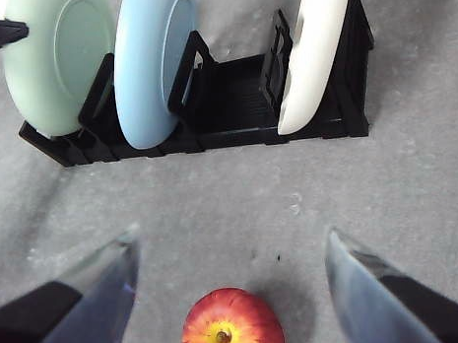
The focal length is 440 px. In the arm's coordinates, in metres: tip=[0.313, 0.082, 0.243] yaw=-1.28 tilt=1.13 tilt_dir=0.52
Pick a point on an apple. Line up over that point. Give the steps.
Apple: at (231, 334)
Spot straight below the gripper: below the image
Gap right in the image ≈ -0.081 m
Gap up in the image ≈ 0.036 m
Image right, in the arm's axes = (cos(yaw), sin(yaw)) = (cos(-1.28), sin(-1.28)) = (0.287, -0.958)
Image up, in the arm's axes = (-sin(yaw), cos(yaw)) = (0.958, 0.287)
Move = gap right × image right + gap up × image up = -0.081 × (0.287, -0.958) + 0.036 × (0.958, 0.287) = (0.011, 0.088) m
Goal = tip + move = (0.313, 0.082) + (0.011, 0.088) = (0.324, 0.170) m
Length of the move = √(0.011² + 0.088²) = 0.089 m
Lined up before the move (within 0.02 m)? 0.089 ≥ 0.02, so no
